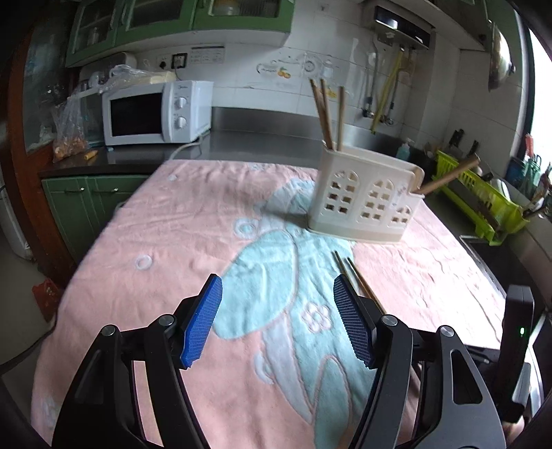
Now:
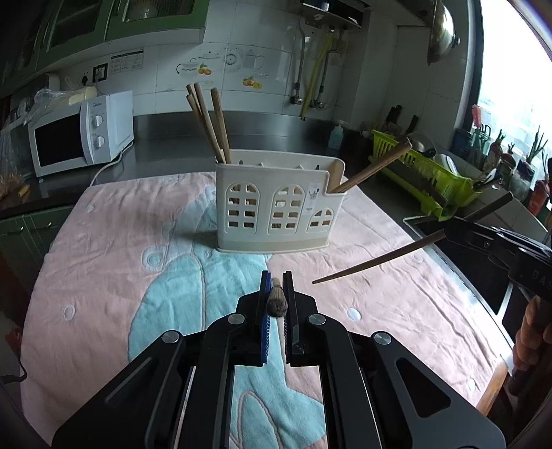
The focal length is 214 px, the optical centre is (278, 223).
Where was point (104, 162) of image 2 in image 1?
[182, 142]
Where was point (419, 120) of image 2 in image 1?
[479, 145]
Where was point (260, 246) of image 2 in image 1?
[347, 231]
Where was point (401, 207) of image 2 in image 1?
[458, 225]
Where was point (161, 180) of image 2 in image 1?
[247, 165]
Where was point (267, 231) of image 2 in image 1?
[356, 218]
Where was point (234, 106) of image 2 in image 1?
[311, 111]
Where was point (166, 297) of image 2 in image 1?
[259, 261]
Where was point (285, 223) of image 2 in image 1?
[373, 214]
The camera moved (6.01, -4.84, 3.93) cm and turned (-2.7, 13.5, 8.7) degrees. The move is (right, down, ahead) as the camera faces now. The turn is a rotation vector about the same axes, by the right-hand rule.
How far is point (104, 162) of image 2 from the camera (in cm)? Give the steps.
Same point in image 1: (182, 142)
Lens distortion: too large to triangulate
Depth by eye: about 53.6 cm
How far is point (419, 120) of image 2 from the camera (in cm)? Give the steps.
Same point in image 1: (479, 145)
Lens distortion: too large to triangulate
Depth by eye: about 81.5 cm
